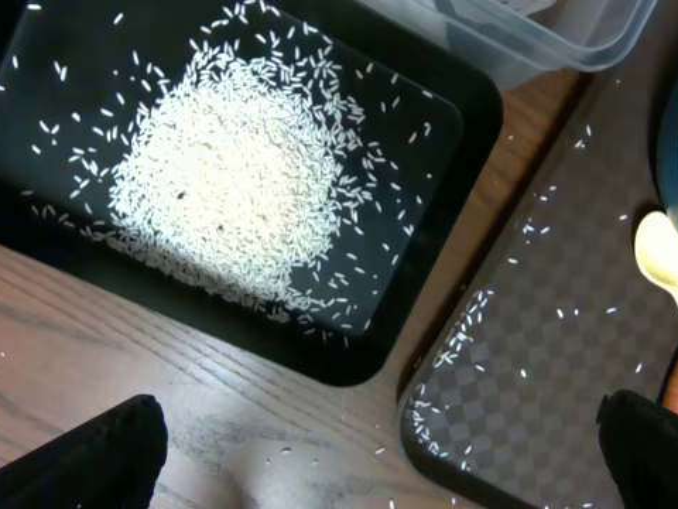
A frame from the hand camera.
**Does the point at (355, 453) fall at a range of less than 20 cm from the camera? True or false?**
False

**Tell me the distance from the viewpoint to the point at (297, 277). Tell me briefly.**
The range from the camera to the point at (297, 277) is 28.2 cm.

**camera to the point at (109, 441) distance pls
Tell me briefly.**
Seen from the camera, the point at (109, 441) lies at a depth of 8.1 cm.

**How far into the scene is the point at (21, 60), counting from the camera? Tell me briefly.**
The distance between the lens and the point at (21, 60) is 26.6 cm.

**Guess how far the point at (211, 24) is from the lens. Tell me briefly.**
From where the picture was taken, the point at (211, 24) is about 26.5 cm away.

